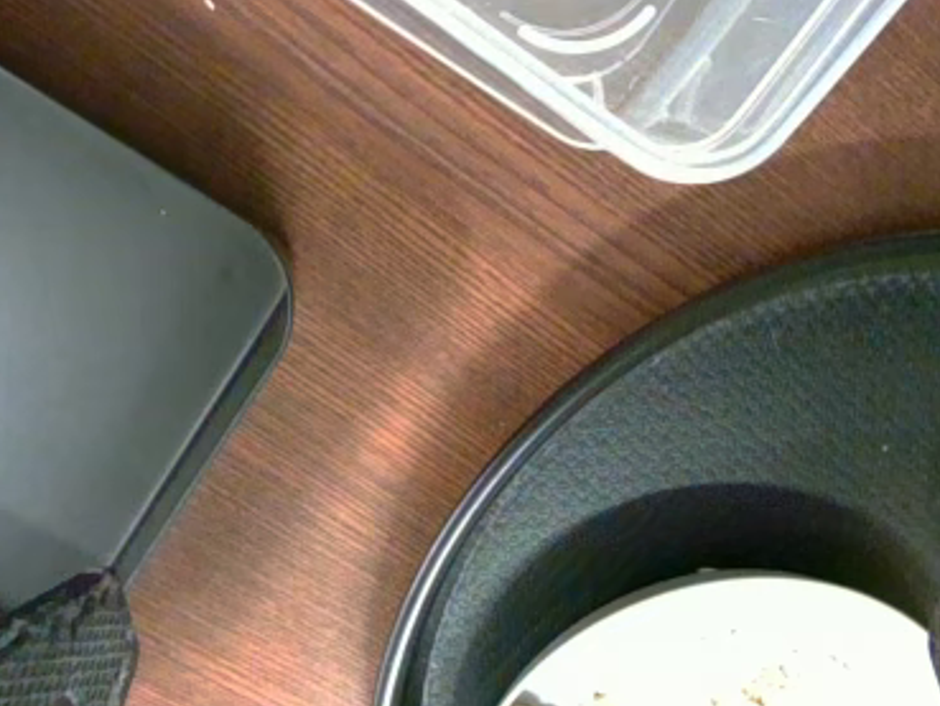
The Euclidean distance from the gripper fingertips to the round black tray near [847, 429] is 0.204 m.
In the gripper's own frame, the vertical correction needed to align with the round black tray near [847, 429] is 0.081 m down.
